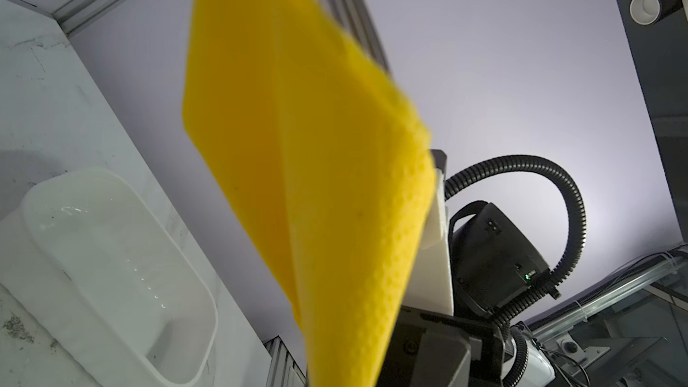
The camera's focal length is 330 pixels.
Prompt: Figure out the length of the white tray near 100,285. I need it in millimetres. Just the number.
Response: 241

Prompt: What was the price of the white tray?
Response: The price of the tray cannot be determined from the photo.

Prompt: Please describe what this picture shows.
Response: A yellow, textured sheet resembling a cleaning cloth is close to the camera, with a white tray on a marble-patterned surface to the left and black robotic equipment with a ribbed hose to the right.

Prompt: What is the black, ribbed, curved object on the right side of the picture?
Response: A corrugated cable conduit

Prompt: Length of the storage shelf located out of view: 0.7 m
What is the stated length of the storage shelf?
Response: 0.7 m

